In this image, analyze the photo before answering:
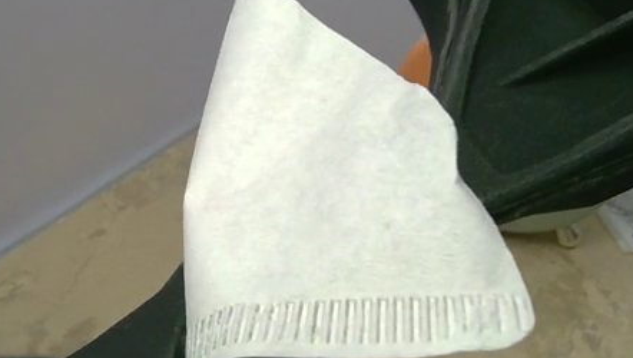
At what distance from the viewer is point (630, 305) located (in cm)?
61.8

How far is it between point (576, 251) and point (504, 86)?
60.9 cm

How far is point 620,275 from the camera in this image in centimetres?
65.3

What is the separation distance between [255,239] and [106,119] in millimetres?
810

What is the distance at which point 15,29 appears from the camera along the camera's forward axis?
27.04 inches

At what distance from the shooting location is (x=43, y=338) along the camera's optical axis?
0.607m

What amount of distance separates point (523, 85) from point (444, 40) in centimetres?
3.7

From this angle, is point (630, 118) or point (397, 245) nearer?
point (397, 245)

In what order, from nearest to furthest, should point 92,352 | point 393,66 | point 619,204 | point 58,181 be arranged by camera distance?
1. point 92,352
2. point 619,204
3. point 58,181
4. point 393,66

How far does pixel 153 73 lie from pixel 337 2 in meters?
0.299

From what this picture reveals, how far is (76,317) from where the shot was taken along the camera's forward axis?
63.1 cm

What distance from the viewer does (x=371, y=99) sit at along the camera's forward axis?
0.112 meters

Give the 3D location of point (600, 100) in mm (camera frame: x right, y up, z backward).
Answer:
(60, 17, -136)

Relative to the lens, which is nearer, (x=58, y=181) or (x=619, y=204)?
(x=619, y=204)

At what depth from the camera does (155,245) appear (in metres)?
0.726

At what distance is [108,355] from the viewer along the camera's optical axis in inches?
3.21

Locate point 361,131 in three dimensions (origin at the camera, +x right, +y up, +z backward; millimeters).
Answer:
(7, 8, -107)

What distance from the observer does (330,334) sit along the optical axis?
80 millimetres

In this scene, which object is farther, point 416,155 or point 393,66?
point 393,66

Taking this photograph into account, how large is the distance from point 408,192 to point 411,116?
1.7cm

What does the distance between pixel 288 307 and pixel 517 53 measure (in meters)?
0.087

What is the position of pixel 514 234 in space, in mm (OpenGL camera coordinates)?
(219, -61, -714)

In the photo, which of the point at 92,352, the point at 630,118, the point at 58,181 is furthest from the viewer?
the point at 58,181
